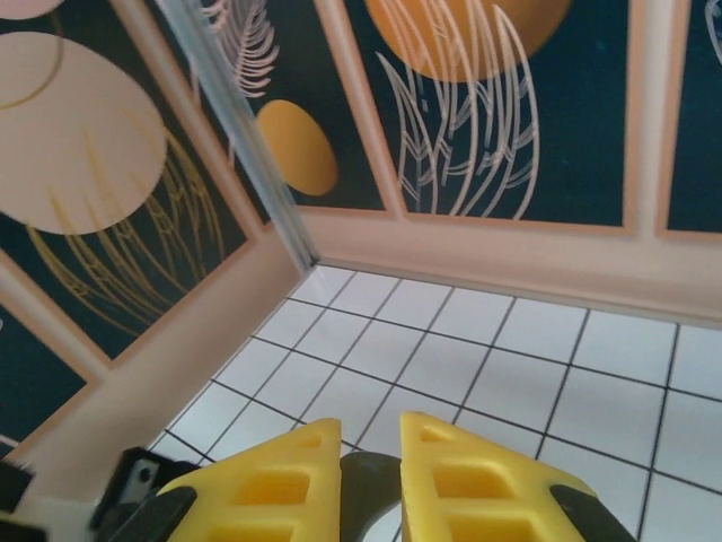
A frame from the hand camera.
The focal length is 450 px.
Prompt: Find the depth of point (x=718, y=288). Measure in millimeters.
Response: In this image, the depth of point (x=718, y=288) is roughly 513 millimeters.

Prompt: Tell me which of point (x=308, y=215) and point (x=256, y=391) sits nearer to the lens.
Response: Between point (x=308, y=215) and point (x=256, y=391), the one that comes first in depth is point (x=256, y=391).

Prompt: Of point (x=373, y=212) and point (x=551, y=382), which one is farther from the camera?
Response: Looking at point (x=551, y=382) and point (x=373, y=212), the one further back is point (x=373, y=212).

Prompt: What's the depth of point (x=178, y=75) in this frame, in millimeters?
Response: By my estimate, point (x=178, y=75) is 695 millimeters from the camera.

